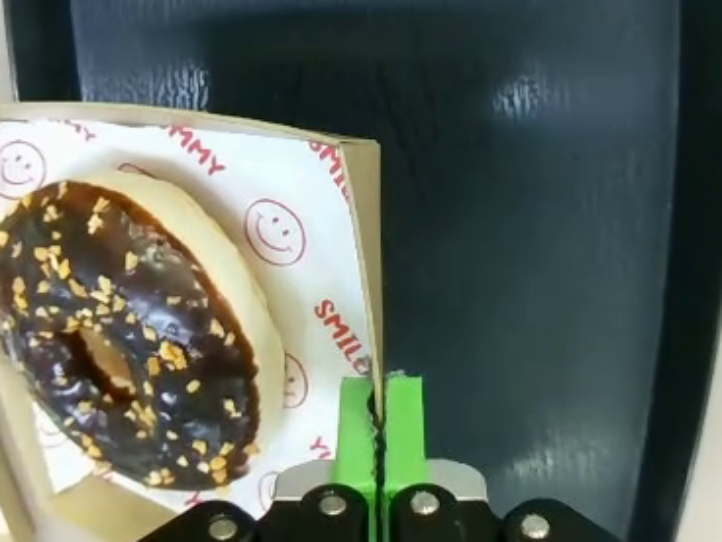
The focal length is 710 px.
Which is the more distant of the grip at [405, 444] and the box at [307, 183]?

From the camera's viewpoint, the farther of the grip at [405, 444] and the box at [307, 183] is the box.

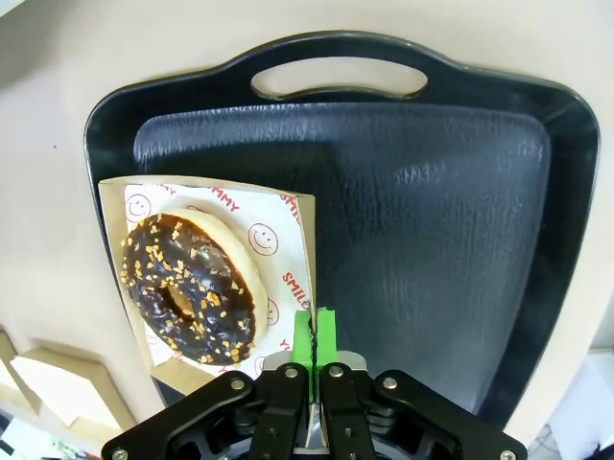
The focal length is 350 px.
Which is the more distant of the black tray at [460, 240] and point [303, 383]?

From the camera's viewpoint, the farther of the black tray at [460, 240] and point [303, 383] is the black tray at [460, 240].

